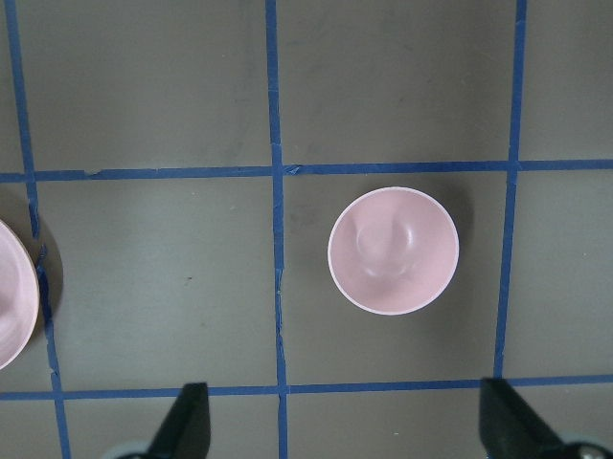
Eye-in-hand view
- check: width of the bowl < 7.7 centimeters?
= No.
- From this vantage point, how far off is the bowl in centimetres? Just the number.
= 45.2
